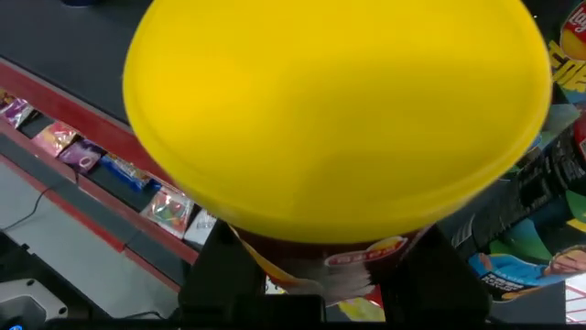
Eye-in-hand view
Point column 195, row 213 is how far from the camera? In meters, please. 0.712 m.
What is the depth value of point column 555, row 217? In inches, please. 6.3 in.
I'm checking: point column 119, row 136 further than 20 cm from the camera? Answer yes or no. Yes.
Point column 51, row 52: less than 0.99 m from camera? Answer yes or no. Yes.
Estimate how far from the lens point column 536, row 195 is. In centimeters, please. 17.1 cm.
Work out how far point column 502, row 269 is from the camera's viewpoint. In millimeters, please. 199 mm.
